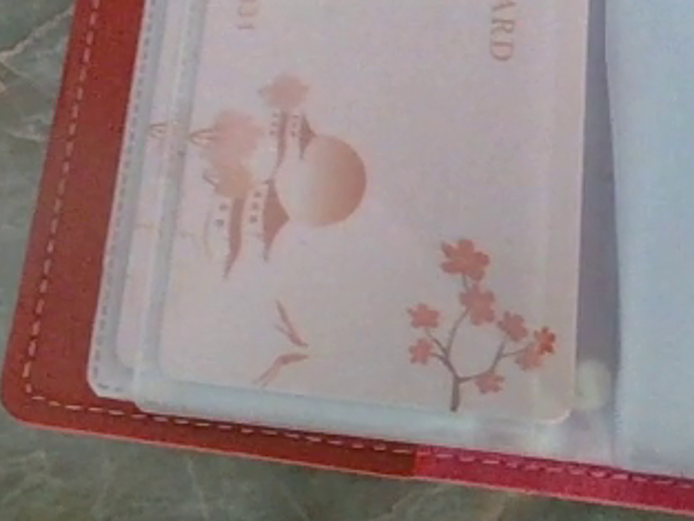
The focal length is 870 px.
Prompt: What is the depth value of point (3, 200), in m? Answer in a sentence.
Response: Along the camera's viewing axis, point (3, 200) is 0.129 meters out.

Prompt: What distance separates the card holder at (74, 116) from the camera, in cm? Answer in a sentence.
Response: The estimated depth of the card holder at (74, 116) from the camera is 13.0 centimeters.

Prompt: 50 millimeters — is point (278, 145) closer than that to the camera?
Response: No.

